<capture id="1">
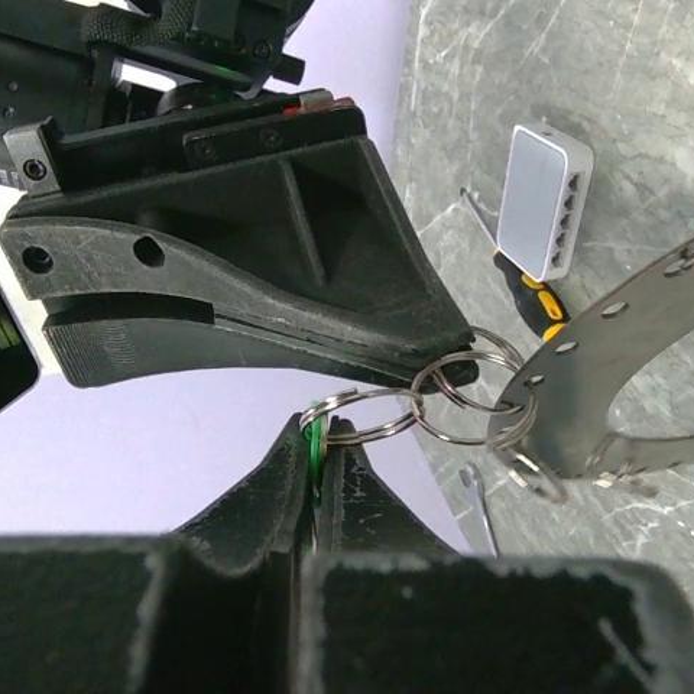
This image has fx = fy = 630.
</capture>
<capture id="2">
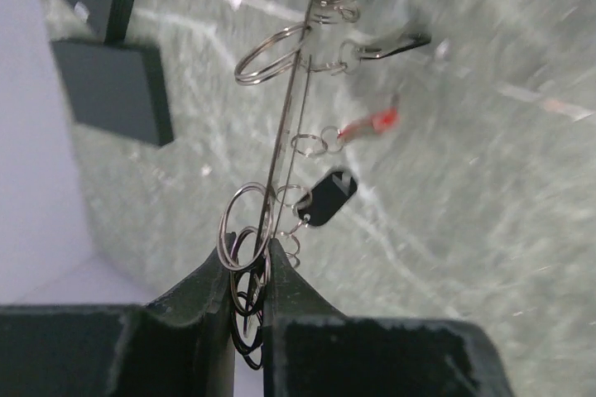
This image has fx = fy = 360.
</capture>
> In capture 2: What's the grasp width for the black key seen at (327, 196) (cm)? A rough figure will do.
3 cm
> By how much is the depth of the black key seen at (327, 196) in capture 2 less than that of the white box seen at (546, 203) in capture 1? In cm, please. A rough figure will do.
13 cm
